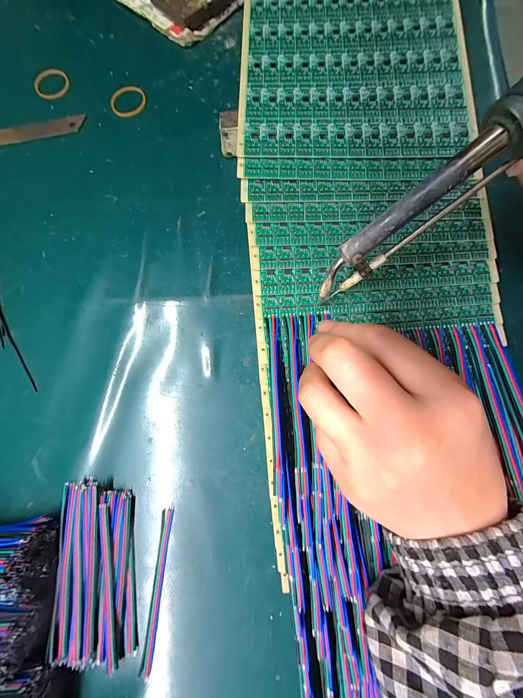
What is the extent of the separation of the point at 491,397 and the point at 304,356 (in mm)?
123

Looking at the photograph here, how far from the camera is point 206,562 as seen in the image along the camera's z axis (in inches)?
7.35

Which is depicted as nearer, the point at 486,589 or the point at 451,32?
the point at 486,589

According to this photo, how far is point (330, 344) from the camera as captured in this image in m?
0.125

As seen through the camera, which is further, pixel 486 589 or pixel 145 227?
pixel 145 227

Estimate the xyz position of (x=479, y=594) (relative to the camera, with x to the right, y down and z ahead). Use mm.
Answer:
(89, 100, 113)

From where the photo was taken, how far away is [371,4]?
219mm

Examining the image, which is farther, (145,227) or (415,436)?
(145,227)

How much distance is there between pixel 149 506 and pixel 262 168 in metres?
0.250

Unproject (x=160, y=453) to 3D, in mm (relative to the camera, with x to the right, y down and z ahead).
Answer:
(-74, 77, 201)

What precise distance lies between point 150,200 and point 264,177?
0.114 m

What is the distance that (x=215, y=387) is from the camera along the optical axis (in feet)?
0.689

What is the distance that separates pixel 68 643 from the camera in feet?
0.553

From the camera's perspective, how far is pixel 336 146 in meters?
0.192

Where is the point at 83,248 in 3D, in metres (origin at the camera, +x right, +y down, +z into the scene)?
(-0.152, -0.086, 0.235)

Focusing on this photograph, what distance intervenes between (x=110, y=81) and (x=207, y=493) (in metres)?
0.386

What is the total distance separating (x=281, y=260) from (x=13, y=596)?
0.858ft

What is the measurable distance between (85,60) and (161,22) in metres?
0.086

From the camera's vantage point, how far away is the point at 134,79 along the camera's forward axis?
267 millimetres

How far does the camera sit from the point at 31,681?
6.12 inches

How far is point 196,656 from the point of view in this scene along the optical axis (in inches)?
6.87

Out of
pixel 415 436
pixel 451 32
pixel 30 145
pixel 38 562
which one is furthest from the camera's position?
pixel 30 145

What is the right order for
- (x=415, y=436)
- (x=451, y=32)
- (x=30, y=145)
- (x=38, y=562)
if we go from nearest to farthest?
(x=415, y=436)
(x=38, y=562)
(x=451, y=32)
(x=30, y=145)
